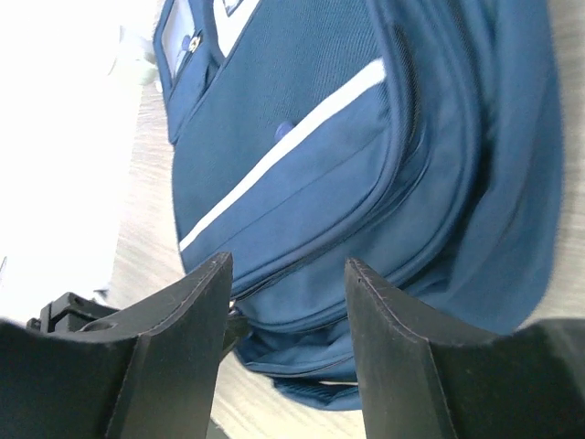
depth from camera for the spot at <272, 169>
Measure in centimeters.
21.3 cm.
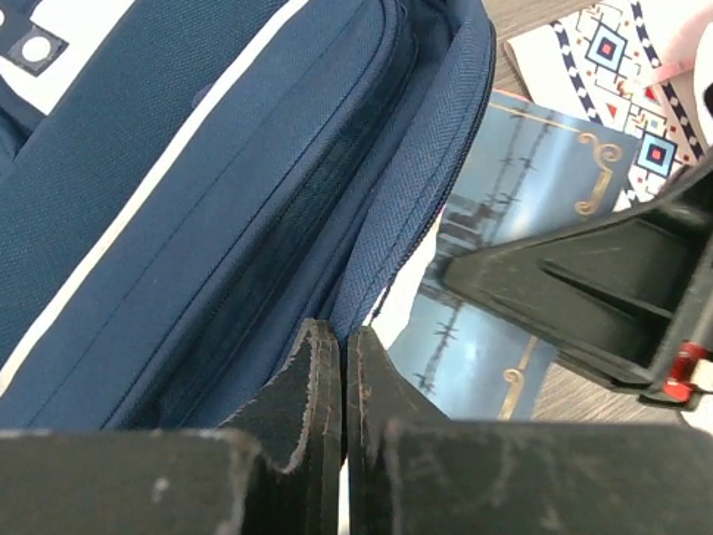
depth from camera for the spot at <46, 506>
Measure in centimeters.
3.2 cm.
